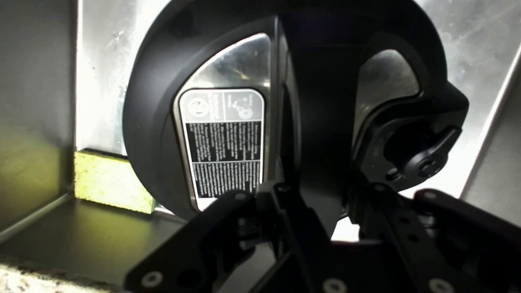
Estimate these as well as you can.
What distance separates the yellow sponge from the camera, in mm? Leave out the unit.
420
